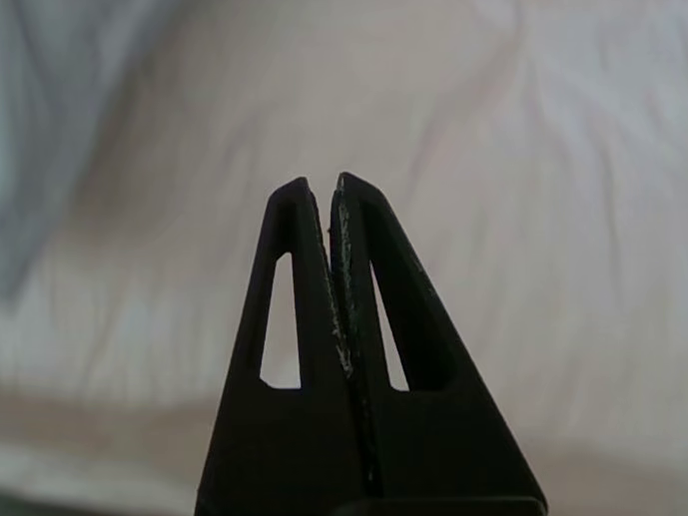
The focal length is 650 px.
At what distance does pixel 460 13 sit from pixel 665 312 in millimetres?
228

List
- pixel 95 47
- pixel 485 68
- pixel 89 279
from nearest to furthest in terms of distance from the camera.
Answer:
pixel 95 47 < pixel 89 279 < pixel 485 68

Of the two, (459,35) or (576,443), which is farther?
(459,35)

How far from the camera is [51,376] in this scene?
34.1 cm

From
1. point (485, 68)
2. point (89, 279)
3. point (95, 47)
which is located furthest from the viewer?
point (485, 68)

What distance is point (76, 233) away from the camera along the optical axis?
348 mm

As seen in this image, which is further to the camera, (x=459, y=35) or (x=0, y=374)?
(x=459, y=35)

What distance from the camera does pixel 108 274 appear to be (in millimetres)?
343

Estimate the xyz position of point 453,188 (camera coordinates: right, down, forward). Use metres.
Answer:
(0.060, -0.040, 0.366)

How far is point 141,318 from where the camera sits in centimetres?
33.9

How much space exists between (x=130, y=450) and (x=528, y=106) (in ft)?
1.111

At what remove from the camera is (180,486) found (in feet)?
1.582

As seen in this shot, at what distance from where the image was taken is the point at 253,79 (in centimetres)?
39.7

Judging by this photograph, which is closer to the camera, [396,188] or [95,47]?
[95,47]

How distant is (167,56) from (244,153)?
0.304ft

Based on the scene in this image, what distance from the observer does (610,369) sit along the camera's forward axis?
345 millimetres

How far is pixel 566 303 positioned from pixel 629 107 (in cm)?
14.3

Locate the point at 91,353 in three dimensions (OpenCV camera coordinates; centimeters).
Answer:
(-13.7, 5.2, 33.8)

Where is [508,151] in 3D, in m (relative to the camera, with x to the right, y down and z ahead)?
(0.095, -0.063, 0.383)

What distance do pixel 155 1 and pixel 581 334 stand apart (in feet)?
0.895

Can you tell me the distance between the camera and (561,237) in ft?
1.180

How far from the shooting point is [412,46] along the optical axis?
417 mm

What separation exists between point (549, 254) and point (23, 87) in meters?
0.270
